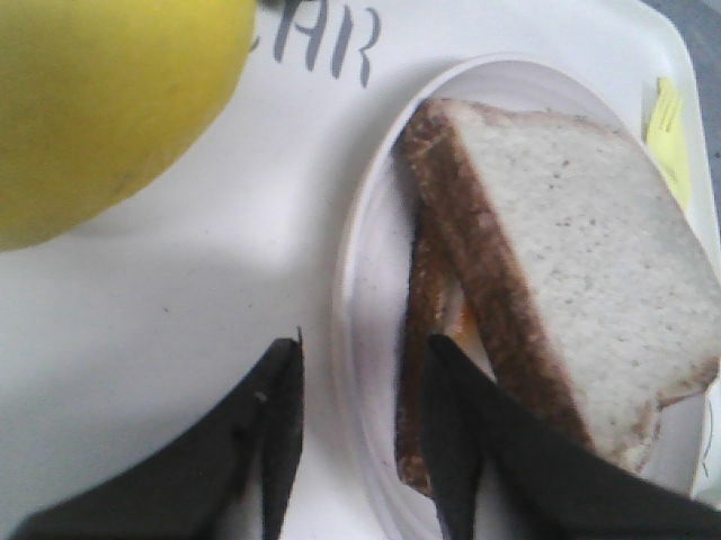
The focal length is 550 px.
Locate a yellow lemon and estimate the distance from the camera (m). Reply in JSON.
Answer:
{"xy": [101, 101], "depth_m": 0.093}

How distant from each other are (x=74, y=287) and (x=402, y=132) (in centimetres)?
10.3

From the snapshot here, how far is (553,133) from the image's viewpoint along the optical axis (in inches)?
7.53

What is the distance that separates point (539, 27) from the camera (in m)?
0.27

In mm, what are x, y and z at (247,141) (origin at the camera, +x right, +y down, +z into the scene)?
(-35, -31, 168)

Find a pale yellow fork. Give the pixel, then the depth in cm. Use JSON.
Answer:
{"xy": [668, 124], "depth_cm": 32.5}

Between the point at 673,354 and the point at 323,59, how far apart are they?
15.1 centimetres

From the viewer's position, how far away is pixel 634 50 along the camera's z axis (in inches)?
12.57

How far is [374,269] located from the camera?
18.5cm

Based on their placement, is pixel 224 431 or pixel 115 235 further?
pixel 115 235

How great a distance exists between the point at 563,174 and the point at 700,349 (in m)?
0.08

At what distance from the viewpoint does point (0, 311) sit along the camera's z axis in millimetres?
124

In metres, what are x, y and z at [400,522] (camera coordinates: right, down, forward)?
(0.012, 0.088, 0.176)

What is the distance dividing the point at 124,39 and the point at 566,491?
0.304 ft

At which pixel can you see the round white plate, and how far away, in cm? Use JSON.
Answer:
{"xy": [366, 293], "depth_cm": 18.1}

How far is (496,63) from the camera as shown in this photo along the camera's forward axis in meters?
0.21

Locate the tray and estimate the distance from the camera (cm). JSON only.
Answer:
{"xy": [169, 304], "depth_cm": 14.7}

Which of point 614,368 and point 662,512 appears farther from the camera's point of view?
point 614,368

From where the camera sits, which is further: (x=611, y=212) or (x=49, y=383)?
(x=611, y=212)

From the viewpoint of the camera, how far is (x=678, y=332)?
0.622 feet

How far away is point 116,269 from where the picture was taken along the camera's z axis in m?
0.14

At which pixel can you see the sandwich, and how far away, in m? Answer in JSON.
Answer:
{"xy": [541, 281], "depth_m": 0.155}
